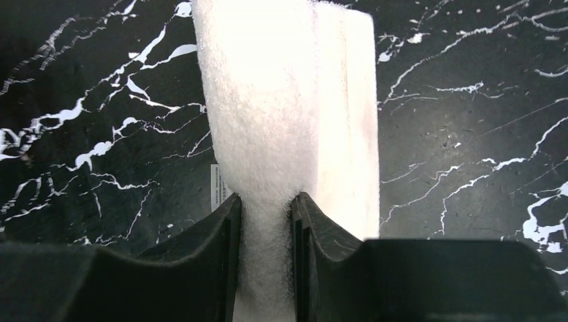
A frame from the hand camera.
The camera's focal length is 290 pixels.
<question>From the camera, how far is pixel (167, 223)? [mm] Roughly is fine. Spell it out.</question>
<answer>One hundred eighty-eight millimetres.</answer>
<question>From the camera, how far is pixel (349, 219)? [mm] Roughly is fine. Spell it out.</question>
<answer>One hundred seventy-two millimetres.</answer>
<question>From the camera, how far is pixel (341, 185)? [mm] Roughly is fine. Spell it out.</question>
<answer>One hundred sixty-four millimetres.</answer>
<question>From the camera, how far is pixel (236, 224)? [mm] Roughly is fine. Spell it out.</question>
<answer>One hundred eleven millimetres.</answer>
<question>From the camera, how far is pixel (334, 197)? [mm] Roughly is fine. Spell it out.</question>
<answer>One hundred sixty-two millimetres.</answer>
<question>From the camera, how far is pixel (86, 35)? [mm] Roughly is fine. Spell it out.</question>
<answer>One hundred ninety-eight millimetres.</answer>
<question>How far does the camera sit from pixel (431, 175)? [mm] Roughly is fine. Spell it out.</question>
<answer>One hundred seventy-four millimetres.</answer>
